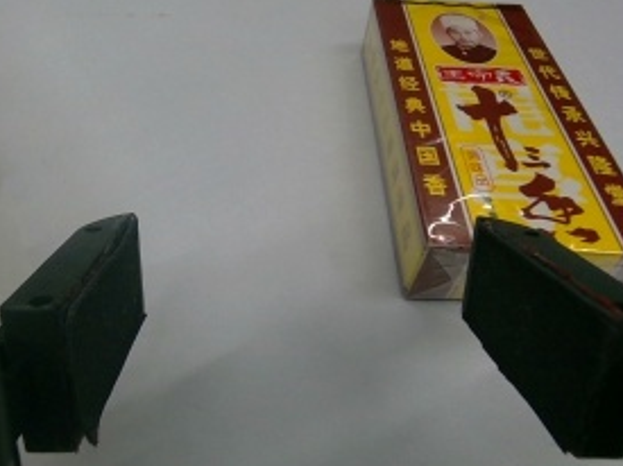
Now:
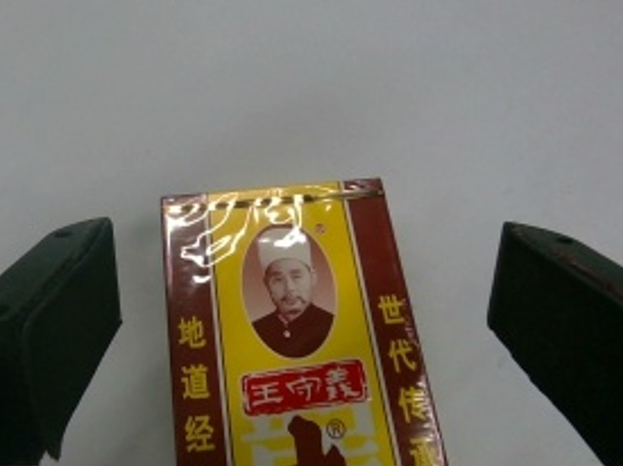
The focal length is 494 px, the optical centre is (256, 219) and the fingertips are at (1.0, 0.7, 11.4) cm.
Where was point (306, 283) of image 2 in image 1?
[475, 36]
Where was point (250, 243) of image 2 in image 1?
[434, 18]
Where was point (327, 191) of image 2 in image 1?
[485, 5]
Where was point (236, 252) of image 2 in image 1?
[425, 20]
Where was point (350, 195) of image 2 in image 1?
[500, 7]
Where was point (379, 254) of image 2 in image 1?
[525, 31]
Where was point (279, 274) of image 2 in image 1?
[456, 31]
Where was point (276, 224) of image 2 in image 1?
[451, 12]
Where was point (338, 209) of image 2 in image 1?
[493, 12]
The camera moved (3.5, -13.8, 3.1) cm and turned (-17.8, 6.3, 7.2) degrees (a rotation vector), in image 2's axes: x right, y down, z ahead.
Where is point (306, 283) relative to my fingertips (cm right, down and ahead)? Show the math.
In image 1: (475, 36)
Lens distortion: small
Without the rotation = (475, 36) rotated by (17.8, -6.3, -7.2) degrees = (410, -184)
Shift in y = -184 - 283 = -467 px
Pixels from centre = -184 - 219 = -403 px
Depth = (focal length * move down - pixels from centre * move ahead) / shift = (494 * (-13.8) - (-403) * 3.1) / (-467) = (-6817.2 - (-1249.3)) / (-467) = -5567.9 / (-467) = 11.9 cm
Right of the camera = (x - centre x) * depth / focal length = (306 - 256) * 11.9 / 494 = 1.2 cm
Down from the camera = (y - centre y) * depth / focal length = (283 - 219) * 11.9 / 494 = 1.5 cm
Offset = (right, down, depth) - fingertips = (1.2, 1.5, 11.9) - (1.0, 0.7, 11.4) = (0.2, 0.8, 0.5) cm
If I closed now, would that point be between the fingertips? yes
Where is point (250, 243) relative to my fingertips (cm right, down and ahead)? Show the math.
In image 1: (434, 18)
Lens distortion: small
Without the rotation = (434, 18) rotated by (17.8, -6.3, -7.2) degrees = (363, -206)
Shift in y = -206 - 243 = -449 px
Pixels from centre = -206 - 219 = -425 px
Depth = (focal length * move down - pixels from centre * move ahead) / shift = (494 * (-13.8) - (-425) * 3.1) / (-449) = (-6817.2 - (-1317.5)) / (-449) = -5499.7 / (-449) = 12.2 cm
Right of the camera = (x - centre x) * depth / focal length = (250 - 256) * 12.2 / 494 = -0.1 cm
Down from the camera = (y - centre y) * depth / focal length = (243 - 219) * 12.2 / 494 = 0.6 cm
Offset = (right, down, depth) - fingertips = (-0.1, 0.6, 12.2) - (1.0, 0.7, 11.4) = (-1.1, -0.1, 0.8) cm
If I closed now, would that point be between the fingertips? maybe
